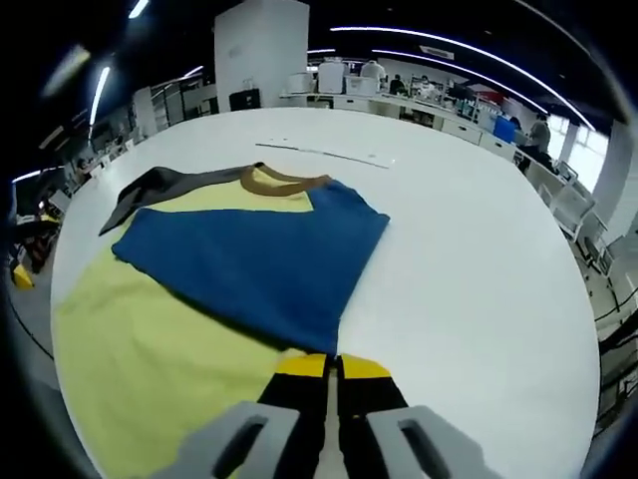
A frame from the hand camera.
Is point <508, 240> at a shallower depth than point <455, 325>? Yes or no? no
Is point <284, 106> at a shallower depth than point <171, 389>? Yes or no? no
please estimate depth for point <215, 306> roughly 13.3 centimetres
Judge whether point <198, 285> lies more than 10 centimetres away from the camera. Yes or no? yes
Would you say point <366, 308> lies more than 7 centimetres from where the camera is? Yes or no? yes
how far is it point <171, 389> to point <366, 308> roughly 15.5 centimetres
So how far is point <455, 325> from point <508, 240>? roughly 18.3 centimetres
